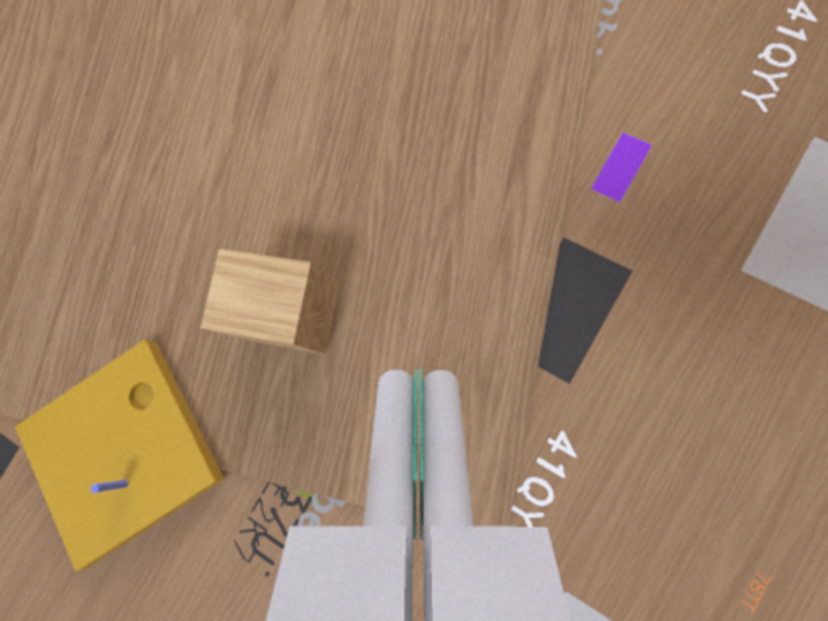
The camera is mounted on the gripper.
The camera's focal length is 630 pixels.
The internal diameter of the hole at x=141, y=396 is 0.6in.
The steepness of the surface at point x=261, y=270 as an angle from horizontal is 0 deg.
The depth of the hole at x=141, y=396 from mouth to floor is 0.2in.
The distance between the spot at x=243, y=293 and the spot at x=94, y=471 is 5.5in.
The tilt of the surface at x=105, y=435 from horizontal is 0 deg.
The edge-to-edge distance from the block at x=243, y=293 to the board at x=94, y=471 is 1.8in.
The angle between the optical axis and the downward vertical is 15 deg.
